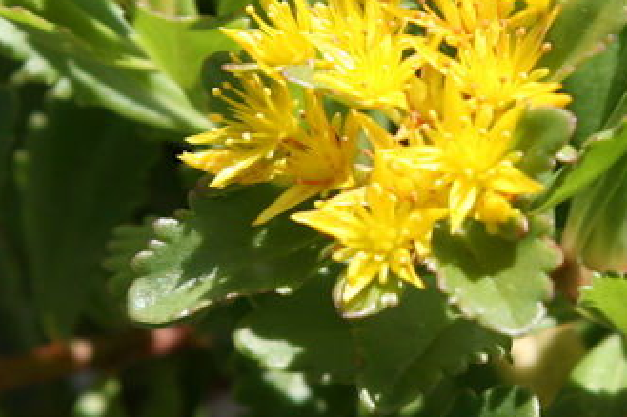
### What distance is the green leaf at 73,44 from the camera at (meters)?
0.203 meters

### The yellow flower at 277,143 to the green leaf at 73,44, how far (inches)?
1.4 inches

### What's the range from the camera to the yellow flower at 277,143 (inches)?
7.1 inches

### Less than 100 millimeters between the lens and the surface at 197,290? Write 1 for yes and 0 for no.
0

